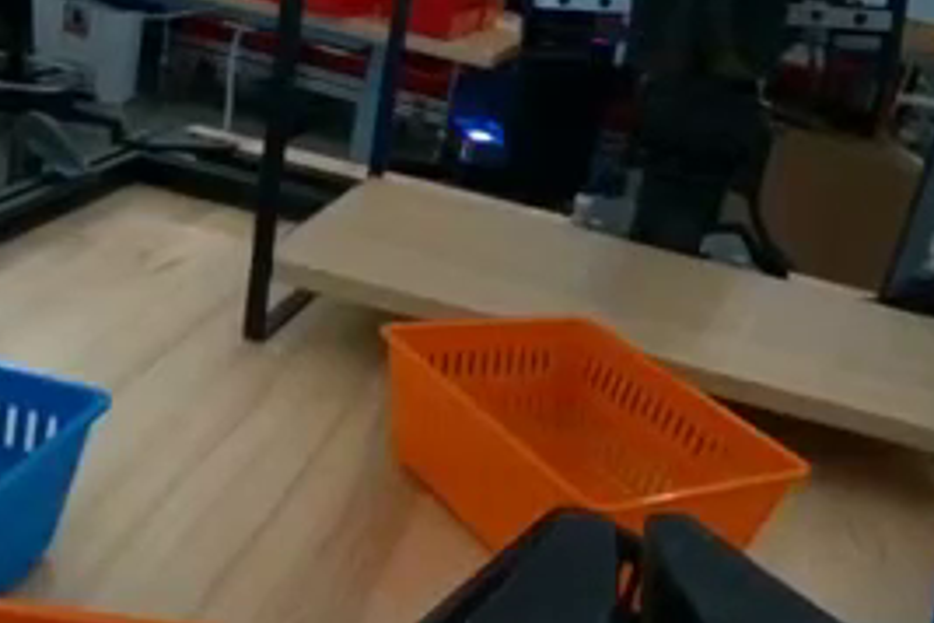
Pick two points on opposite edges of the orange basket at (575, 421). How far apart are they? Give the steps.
Actual size ≈ 15.2 cm
Edges: (395, 435), (755, 430)
Size in pixels = √((755 − 395)² + (435 − 430)²) = 360 px
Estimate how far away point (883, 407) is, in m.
0.553
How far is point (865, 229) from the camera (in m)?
2.588
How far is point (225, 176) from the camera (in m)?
0.767
